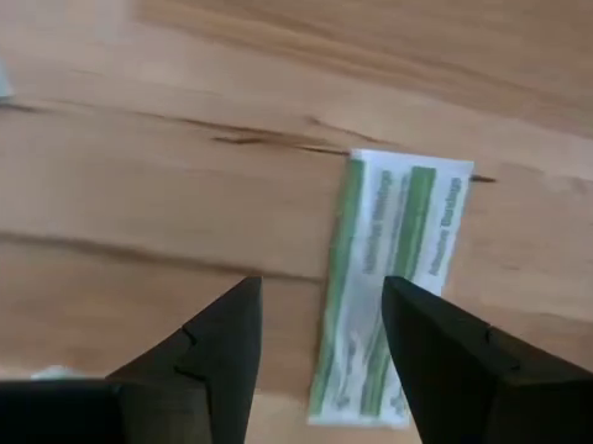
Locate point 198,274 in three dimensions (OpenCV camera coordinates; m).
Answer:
(-0.028, 0.015, 0.113)

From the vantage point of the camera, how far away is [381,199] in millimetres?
111

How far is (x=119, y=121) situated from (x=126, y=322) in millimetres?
57

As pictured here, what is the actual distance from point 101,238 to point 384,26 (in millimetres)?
91

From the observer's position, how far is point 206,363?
0.201 ft

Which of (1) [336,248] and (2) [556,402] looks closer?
(2) [556,402]

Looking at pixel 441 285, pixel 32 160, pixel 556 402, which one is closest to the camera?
pixel 556 402

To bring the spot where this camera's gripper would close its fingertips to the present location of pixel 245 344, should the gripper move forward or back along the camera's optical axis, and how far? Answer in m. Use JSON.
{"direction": "back", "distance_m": 0.029}

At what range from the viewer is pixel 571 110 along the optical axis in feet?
0.36

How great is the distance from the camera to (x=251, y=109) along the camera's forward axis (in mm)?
100

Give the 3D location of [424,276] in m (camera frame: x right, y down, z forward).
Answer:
(0.039, 0.017, 0.121)

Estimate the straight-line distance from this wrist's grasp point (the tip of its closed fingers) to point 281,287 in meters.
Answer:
0.02

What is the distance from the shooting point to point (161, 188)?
104mm

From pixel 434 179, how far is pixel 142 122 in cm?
7.8

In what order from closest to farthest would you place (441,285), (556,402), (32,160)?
(556,402), (32,160), (441,285)

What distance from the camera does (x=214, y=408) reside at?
2.40 inches

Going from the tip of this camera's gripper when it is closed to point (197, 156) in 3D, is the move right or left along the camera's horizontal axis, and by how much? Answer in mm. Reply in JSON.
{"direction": "left", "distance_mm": 35}

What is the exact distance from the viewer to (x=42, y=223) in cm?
10.4

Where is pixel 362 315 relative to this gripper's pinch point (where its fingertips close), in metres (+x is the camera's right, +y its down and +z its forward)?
(0.011, 0.010, 0.014)

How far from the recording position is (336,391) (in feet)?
0.43

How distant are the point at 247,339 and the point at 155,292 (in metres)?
0.04

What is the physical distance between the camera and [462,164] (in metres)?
0.11

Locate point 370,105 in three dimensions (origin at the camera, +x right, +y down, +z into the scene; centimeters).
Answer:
(1.9, -3.0, 10.3)

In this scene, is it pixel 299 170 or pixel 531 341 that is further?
pixel 531 341

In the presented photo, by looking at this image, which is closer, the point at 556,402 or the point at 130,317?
the point at 556,402

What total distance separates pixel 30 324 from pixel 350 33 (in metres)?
0.12
